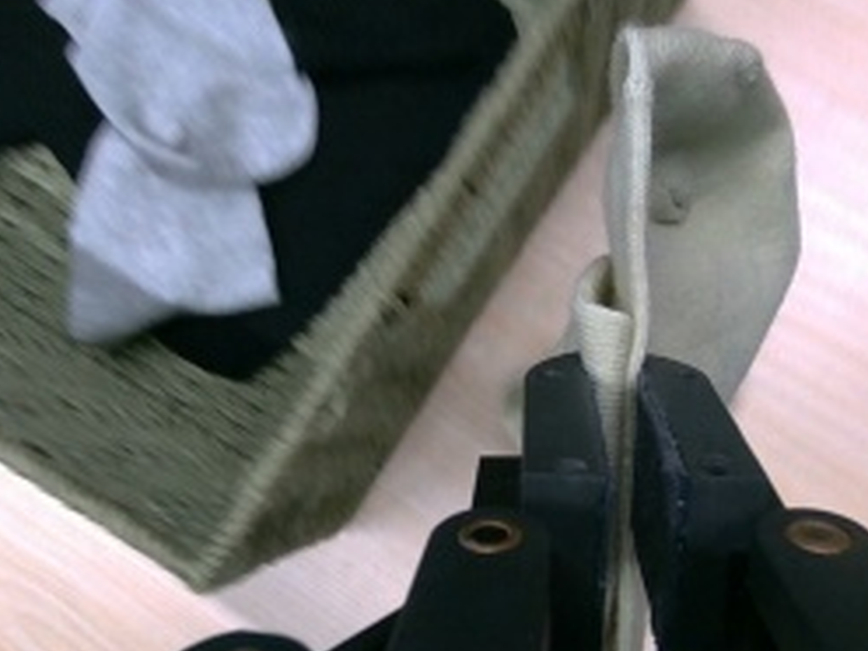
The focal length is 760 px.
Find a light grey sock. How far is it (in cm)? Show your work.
Pixel: (180, 54)
Opposite edges: (91, 146), (311, 126)
Size in the image = √((311 - 91)² + (146 - 126)²) = 221 px
Physical size ≈ 8.0 cm
Distance = focal length × physical size / size in the image = 760 × 8.0 / 221 = 27.5 cm
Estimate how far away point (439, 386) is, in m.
0.30
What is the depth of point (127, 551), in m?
0.30
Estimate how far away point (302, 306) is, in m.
0.29
